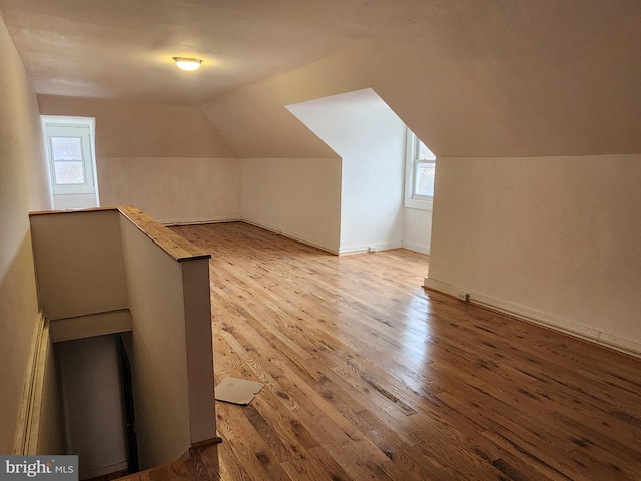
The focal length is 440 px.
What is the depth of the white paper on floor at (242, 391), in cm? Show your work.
Edge pixels: (215, 386), (256, 395)
Actual size: about 24.4 cm
Apparent size = sqrt((256 - 215)^2 + (395 - 386)^2) = 42 px
Distance from the camera = focal length * actual size / apparent size = 440 * 24.4 / 42 = 255.6 cm
